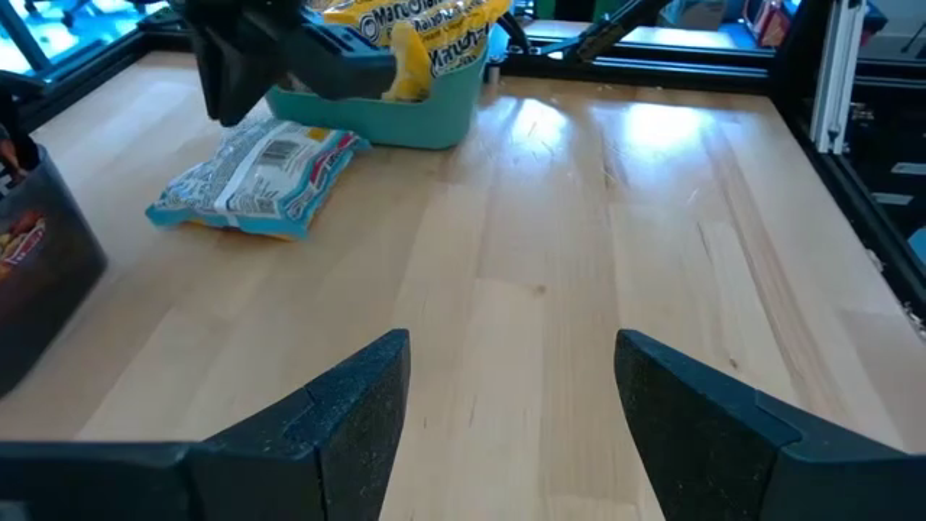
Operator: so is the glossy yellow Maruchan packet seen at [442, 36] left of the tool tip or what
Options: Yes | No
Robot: Yes
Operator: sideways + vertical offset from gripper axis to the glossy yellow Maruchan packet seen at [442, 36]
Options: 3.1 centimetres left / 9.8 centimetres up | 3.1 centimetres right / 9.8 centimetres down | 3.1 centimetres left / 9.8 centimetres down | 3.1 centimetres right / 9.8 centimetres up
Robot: 3.1 centimetres left / 9.8 centimetres up
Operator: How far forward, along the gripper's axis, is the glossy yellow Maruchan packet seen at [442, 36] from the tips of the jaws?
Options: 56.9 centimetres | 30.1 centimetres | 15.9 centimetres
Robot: 30.1 centimetres
